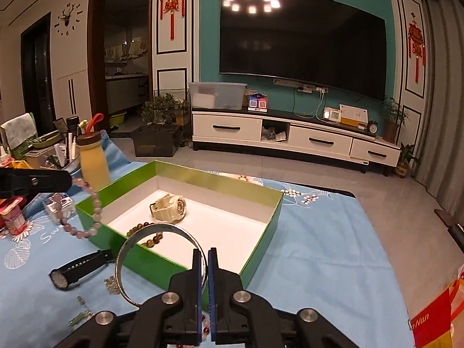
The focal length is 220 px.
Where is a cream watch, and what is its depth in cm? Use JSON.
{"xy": [169, 209], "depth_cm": 36.3}
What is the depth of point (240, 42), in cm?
155.7
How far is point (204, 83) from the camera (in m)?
1.615
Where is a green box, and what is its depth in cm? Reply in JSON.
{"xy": [233, 203], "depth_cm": 39.1}
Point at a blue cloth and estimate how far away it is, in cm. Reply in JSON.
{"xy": [324, 260], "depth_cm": 29.7}
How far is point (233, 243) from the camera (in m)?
0.337
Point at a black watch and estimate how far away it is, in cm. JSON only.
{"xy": [73, 271], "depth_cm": 24.8}
